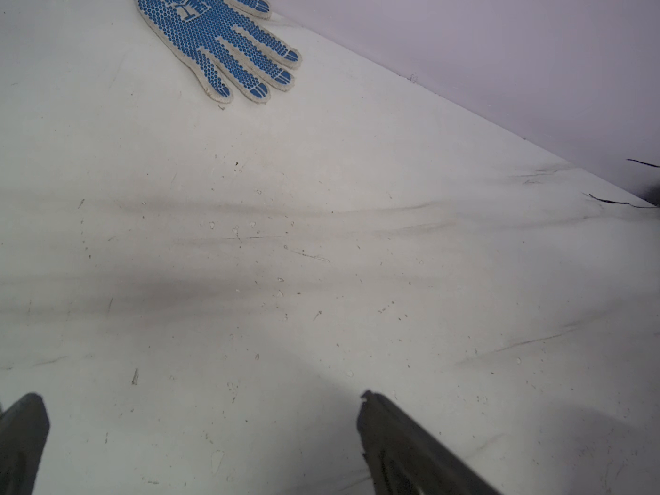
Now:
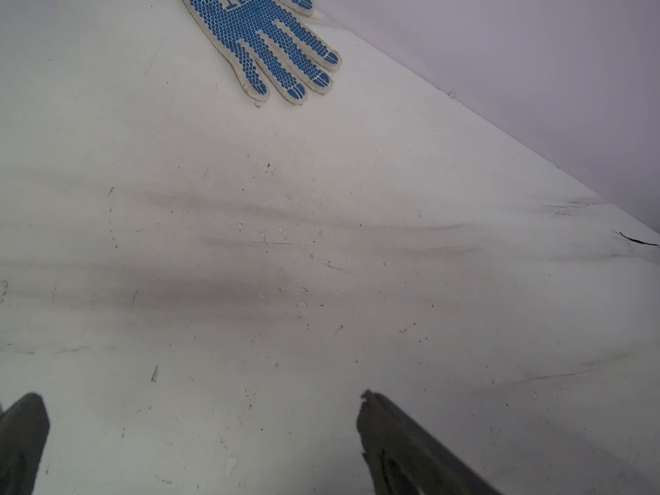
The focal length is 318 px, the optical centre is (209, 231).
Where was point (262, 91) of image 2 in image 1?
[226, 93]
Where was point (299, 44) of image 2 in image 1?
[259, 46]
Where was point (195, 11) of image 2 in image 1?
[154, 24]
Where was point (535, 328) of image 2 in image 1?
[513, 295]
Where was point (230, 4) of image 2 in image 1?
[188, 14]
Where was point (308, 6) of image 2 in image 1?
[265, 10]
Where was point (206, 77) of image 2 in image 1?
[169, 85]
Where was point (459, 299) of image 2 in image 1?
[435, 274]
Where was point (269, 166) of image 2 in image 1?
[238, 164]
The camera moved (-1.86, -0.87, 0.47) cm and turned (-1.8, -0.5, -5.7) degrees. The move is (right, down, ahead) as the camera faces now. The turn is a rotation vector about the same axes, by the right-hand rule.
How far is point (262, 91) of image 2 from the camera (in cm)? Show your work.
In image 1: (226, 93)
Lens distortion: small, but non-square pixels can throw off triangulation
Depth: about 29.2 cm
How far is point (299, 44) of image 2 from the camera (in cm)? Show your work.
In image 1: (259, 46)
Lens distortion: small, but non-square pixels can throw off triangulation
Depth: about 32.8 cm
